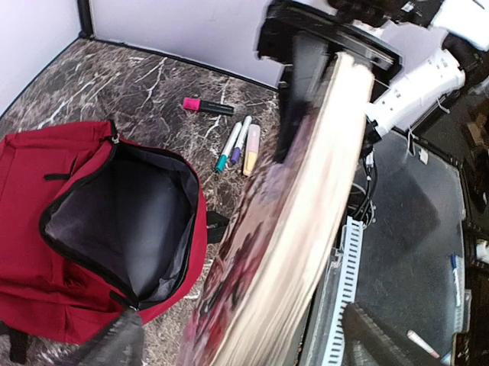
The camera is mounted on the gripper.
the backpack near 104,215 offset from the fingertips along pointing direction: 0.236 m
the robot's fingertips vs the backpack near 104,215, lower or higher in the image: Lower
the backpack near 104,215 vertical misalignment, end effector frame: 0.097 m down
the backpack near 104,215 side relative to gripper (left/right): Left
